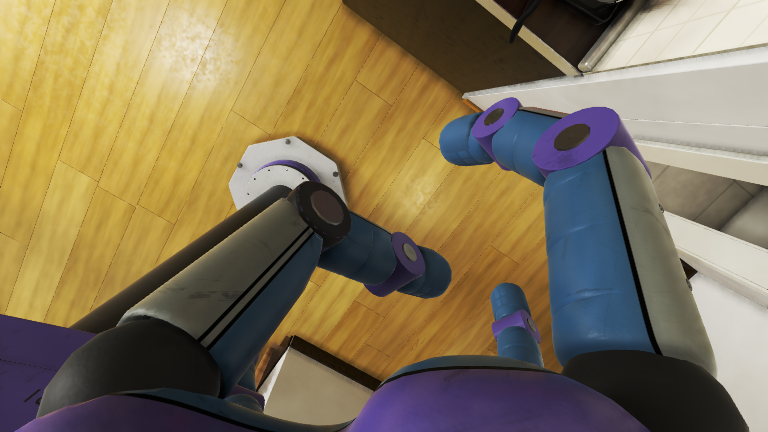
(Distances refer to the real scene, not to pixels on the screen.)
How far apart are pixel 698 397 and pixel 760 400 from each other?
179.5 cm

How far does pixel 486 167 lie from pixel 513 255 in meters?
0.472

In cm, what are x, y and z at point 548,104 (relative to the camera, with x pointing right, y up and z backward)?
(36.7, 24.9, -72.9)

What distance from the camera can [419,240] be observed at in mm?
1599

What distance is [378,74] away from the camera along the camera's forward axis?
1363mm

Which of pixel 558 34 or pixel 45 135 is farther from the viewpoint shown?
pixel 45 135

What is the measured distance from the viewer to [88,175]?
151.8 centimetres

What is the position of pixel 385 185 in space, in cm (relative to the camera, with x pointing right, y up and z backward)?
(0.7, 14.1, -151.4)

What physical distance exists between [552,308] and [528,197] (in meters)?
1.596

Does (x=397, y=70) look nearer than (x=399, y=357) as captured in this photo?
Yes

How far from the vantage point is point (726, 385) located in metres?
1.240

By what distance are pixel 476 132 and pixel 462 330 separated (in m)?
1.805

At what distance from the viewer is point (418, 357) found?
1.825 metres

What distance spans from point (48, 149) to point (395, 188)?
5.199 ft

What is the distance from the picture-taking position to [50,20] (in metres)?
1.316

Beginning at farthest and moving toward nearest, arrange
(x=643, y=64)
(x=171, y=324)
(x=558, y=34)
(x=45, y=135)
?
(x=45, y=135) > (x=558, y=34) > (x=643, y=64) > (x=171, y=324)

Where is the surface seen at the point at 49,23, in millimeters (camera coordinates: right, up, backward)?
(-1351, 777, -1319)

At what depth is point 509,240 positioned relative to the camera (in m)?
1.593

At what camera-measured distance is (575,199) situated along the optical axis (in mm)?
71

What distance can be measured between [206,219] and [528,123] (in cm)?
173.2

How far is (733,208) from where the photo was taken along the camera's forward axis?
1527 millimetres

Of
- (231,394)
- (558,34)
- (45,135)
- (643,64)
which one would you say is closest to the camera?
(231,394)
